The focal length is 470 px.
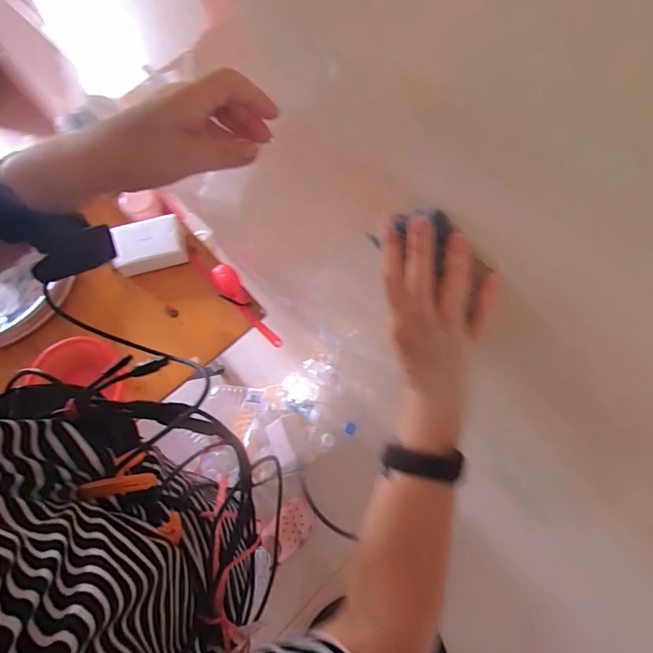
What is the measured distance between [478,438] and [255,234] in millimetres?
822

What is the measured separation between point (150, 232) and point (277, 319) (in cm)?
44.1

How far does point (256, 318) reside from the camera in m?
0.963

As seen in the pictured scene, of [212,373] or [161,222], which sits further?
[212,373]

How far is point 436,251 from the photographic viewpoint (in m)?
0.351

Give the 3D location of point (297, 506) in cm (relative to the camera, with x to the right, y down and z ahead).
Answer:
(-7.9, 49.2, 129.4)

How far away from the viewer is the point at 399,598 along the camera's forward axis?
372mm

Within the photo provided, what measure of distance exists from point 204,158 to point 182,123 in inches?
1.15

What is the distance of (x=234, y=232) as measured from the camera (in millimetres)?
1052

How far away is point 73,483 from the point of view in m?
0.361

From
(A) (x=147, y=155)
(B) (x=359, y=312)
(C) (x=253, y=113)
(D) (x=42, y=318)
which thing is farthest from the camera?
(B) (x=359, y=312)

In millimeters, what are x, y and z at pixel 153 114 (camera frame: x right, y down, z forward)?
(-117, -144, 320)

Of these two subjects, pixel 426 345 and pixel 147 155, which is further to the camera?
pixel 426 345

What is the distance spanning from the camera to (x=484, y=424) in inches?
54.91

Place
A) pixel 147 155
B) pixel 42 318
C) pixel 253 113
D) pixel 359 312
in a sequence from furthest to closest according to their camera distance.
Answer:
pixel 359 312
pixel 42 318
pixel 253 113
pixel 147 155

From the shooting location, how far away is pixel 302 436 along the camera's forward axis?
130.5cm

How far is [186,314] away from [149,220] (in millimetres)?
203

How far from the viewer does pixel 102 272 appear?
37.80 inches

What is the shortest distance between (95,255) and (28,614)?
0.252 meters

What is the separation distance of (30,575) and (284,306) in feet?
3.387

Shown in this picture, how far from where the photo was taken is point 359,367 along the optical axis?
4.401 ft

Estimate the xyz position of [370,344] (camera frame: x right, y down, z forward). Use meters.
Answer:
(0.123, 0.049, 1.321)

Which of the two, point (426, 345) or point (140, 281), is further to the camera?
point (140, 281)
